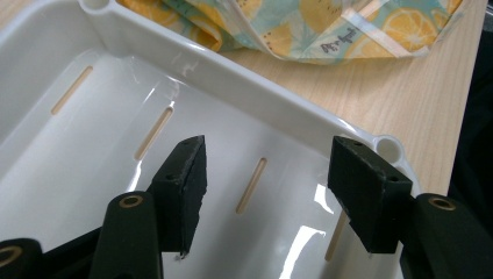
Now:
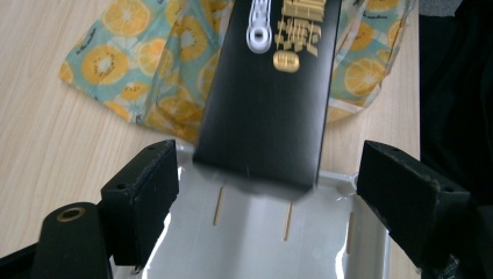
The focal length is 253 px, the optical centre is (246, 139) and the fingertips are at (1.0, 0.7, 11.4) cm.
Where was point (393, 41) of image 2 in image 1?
[454, 8]
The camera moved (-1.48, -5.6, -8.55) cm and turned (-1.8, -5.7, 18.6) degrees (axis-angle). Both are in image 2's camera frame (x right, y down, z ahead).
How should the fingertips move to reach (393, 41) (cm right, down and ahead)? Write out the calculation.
In image 1: (454, 8)
Lens distortion: small
Without the rotation = (454, 8) rotated by (1.8, 5.7, -18.6) degrees = (443, -85)
Shift in y = -85 - 41 = -126 px
Pixels from centre = -85 - 139 = -224 px
Depth = (focal length * move down - pixels from centre * move ahead) / shift = (253 * (-5.6) - (-224) * (-8.55)) / (-126) = (-1416.8 - 1915.2) / (-126) = -3332 / (-126) = 26.4 cm
Right of the camera ~ 15.4 cm
Down from the camera ~ -10.4 cm
Offset = (right, down, depth) - fingertips = (15.4, -10.4, 26.4) - (1.0, 0.7, 11.4) = (14.4, -11.1, 15.0) cm
Is that point where the fingertips would close? no
